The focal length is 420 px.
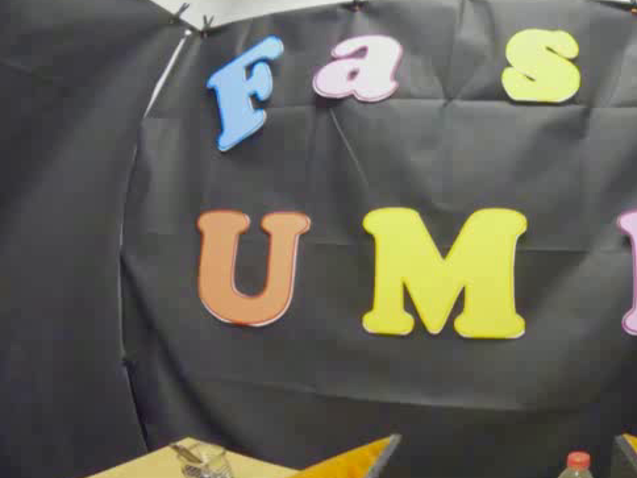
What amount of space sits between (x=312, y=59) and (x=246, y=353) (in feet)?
2.84

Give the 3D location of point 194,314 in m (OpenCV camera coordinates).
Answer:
(-0.353, 0.210, 1.086)

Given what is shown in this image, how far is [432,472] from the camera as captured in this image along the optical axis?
788 millimetres

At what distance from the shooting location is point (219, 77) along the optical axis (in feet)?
3.95

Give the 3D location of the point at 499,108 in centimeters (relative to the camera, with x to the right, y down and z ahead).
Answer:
(37.8, -34.0, 84.3)

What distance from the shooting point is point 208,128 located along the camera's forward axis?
1189 millimetres

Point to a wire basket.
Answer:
[204,466]

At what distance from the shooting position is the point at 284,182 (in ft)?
3.46

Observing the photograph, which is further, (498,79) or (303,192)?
(303,192)

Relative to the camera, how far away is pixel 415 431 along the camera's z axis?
81.8 centimetres

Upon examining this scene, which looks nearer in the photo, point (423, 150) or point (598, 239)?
point (598, 239)

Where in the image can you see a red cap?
(579, 460)

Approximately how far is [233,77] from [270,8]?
1.248 feet

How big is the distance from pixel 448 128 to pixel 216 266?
686 millimetres

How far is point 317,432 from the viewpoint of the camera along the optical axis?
91.1cm

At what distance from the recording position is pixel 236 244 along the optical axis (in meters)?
1.08

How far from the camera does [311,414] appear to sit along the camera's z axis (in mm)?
925

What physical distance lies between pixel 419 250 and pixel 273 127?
0.55 m
